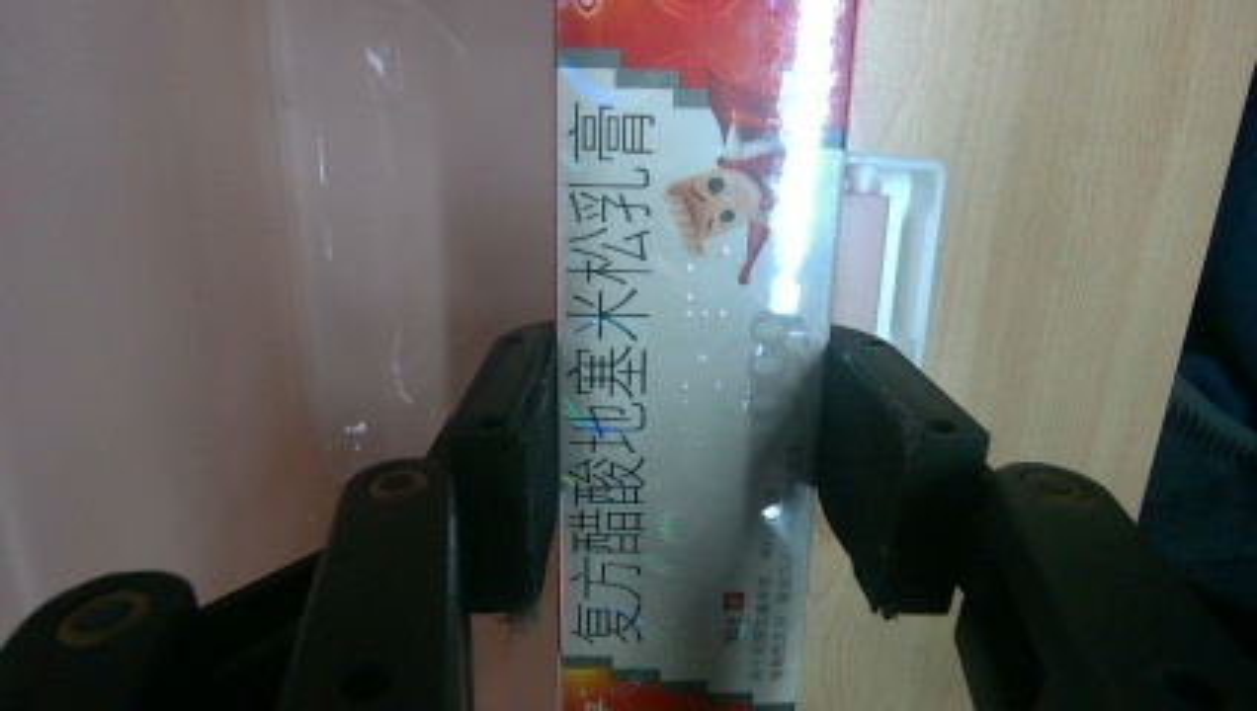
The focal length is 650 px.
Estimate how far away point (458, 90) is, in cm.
21.5
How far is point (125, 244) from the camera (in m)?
0.155
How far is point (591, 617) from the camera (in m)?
0.099
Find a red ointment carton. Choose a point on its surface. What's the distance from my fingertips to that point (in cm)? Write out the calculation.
Where the fingertips would meet: pixel (683, 398), depth ≈ 11.4 cm
Red ointment carton: pixel (704, 81), depth ≈ 8.5 cm
Ahead = object depth - fingertip depth = 8.5 - 11.4 = -2.9 cm
Right of the fingertips ≈ 0.0 cm
Down from the fingertips ≈ -4.4 cm
Distance = √(ahead² + right² + down²) = √((-2.9)² + 0.0² + (-4.4)²) = 5.3 cm
